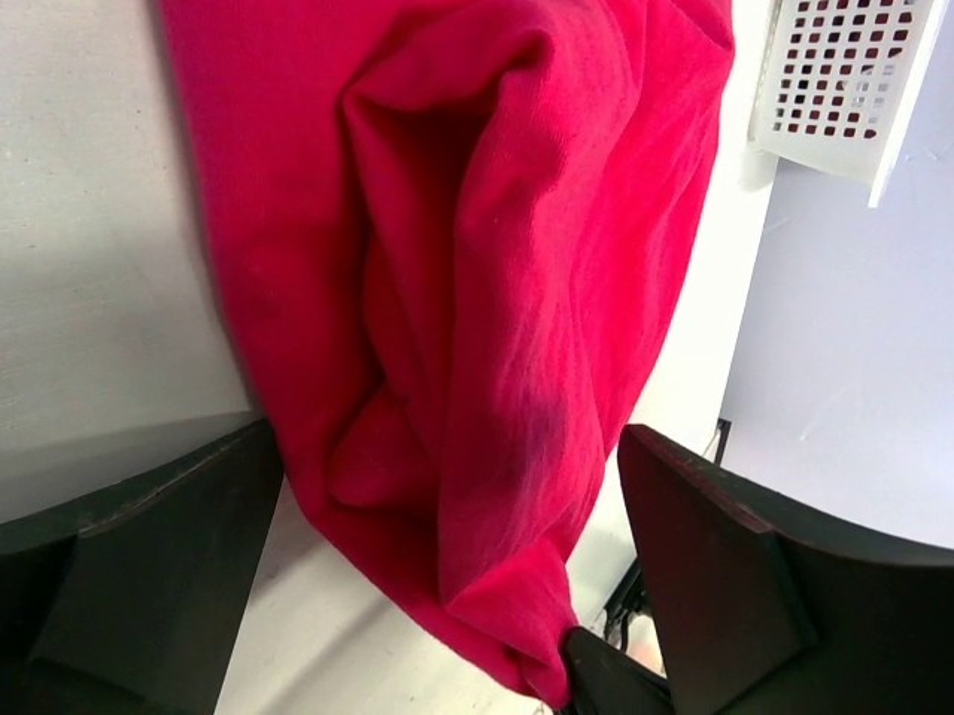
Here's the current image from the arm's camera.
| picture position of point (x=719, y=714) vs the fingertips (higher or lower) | lower |
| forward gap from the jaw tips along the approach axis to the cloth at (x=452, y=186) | 2.4 centimetres |
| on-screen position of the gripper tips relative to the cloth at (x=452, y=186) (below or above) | below |
